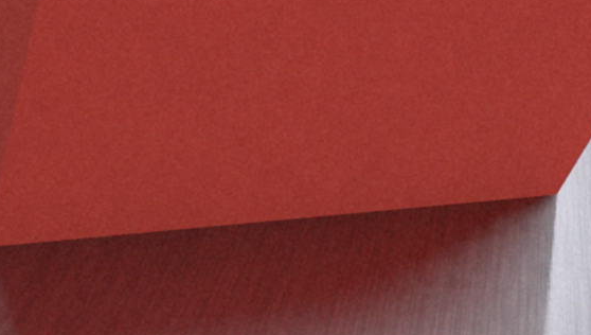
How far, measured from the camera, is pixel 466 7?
563 millimetres

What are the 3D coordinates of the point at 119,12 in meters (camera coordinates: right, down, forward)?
(-0.078, -0.068, 0.465)

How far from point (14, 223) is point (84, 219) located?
3.6 centimetres

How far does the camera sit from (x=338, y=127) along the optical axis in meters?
0.583

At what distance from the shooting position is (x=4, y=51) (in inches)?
19.10

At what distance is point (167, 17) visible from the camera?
1.570ft

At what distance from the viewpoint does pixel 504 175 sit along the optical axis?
691 mm

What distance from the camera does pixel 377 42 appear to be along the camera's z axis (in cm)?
55.1

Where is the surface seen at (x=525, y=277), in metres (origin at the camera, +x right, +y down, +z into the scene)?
(0.144, 0.068, 0.651)

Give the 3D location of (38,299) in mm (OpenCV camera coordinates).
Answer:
(-123, 63, 512)

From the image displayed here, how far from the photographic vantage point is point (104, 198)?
0.540 m

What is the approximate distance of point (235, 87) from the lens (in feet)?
1.730

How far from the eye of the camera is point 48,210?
0.528 metres
